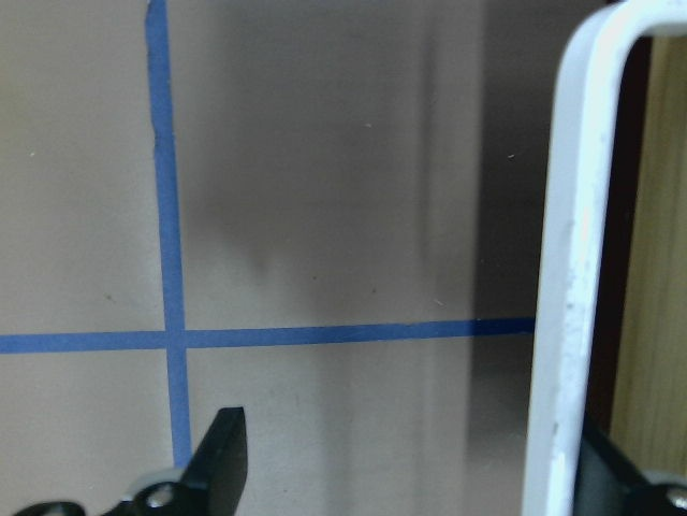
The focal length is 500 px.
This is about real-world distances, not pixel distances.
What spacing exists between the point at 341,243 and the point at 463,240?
6.9cm

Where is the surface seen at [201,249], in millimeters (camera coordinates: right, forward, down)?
(-74, 255, -5)

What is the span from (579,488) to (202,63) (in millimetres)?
228

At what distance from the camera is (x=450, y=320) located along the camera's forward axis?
0.944 ft

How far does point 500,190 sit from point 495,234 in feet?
0.08

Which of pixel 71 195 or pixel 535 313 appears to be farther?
pixel 535 313

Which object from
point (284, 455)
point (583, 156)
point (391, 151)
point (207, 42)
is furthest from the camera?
point (284, 455)

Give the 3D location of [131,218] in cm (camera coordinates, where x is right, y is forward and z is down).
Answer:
(-10.6, 24.6, -2.0)

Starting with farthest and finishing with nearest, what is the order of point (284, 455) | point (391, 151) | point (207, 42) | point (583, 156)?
point (284, 455), point (391, 151), point (207, 42), point (583, 156)

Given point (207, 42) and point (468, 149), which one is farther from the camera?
point (468, 149)

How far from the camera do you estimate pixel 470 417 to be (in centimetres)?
30.3

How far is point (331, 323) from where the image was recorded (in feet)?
0.91

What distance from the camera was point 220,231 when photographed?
256 mm

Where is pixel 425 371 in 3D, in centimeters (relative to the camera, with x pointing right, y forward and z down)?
(4.6, 29.1, 6.5)

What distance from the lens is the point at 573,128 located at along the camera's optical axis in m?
0.13

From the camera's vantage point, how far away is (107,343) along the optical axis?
0.839 ft

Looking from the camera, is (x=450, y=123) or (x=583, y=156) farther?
(x=450, y=123)

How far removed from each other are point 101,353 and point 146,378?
0.03 meters

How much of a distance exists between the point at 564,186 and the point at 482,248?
0.510ft

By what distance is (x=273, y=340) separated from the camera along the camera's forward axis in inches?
10.66

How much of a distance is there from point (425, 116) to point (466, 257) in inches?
3.19

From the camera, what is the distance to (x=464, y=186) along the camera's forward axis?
27.4 centimetres

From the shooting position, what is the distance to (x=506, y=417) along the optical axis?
307mm
